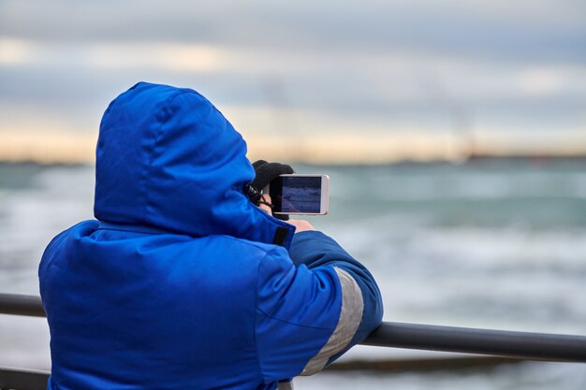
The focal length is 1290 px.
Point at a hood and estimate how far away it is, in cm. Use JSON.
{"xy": [176, 168], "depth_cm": 221.6}
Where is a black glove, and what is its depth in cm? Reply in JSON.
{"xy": [266, 179], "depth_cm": 254.7}
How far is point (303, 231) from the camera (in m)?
2.61
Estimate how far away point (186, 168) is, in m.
2.22
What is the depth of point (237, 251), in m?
2.24
